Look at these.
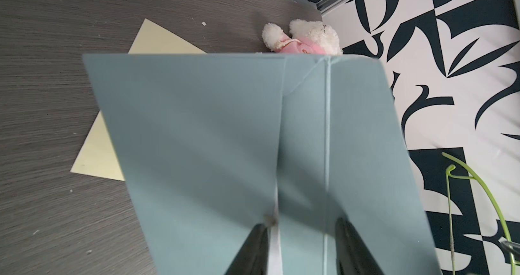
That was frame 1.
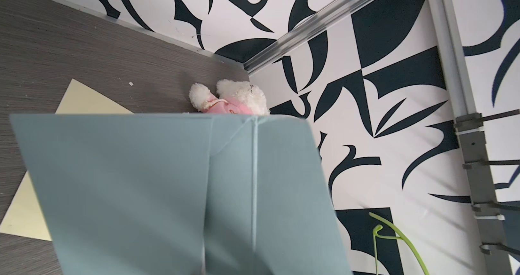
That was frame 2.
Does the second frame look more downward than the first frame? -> no
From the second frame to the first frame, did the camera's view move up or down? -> down
